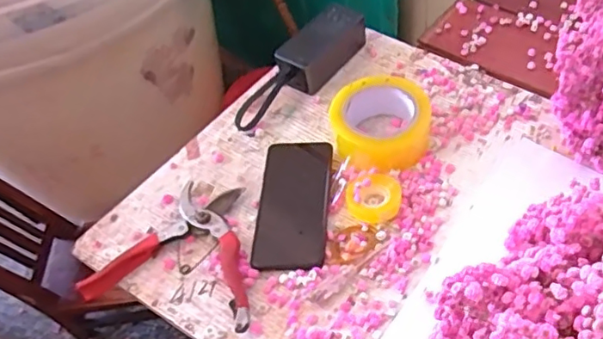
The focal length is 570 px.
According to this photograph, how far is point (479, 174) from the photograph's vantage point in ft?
2.072

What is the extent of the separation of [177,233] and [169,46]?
601 mm

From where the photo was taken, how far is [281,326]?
1.799 ft

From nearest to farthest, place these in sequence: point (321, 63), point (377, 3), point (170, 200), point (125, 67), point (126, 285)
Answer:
point (126, 285), point (170, 200), point (321, 63), point (125, 67), point (377, 3)

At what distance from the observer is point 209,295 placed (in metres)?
0.586

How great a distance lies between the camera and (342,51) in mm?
780

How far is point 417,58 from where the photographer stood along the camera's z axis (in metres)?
0.781

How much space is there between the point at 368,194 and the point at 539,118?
0.239 m

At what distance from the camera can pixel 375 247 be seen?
0.582 metres

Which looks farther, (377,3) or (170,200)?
(377,3)

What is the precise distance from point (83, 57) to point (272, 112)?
0.401m

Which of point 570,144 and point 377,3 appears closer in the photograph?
point 570,144

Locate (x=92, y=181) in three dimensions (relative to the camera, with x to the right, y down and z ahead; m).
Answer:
(-0.399, 0.028, 1.205)

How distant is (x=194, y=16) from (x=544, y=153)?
2.572 ft

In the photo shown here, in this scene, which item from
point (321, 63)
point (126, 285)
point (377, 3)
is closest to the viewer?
point (126, 285)

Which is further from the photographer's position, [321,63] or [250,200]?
[321,63]

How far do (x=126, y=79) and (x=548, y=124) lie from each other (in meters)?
0.749

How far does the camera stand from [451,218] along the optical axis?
598 mm

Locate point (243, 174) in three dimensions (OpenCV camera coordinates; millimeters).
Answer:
(-63, 7, 688)

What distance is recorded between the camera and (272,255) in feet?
1.991

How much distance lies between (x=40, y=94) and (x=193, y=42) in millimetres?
308

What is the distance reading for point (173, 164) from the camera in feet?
2.317

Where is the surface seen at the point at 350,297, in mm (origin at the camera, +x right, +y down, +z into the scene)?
(49, 126, 552)
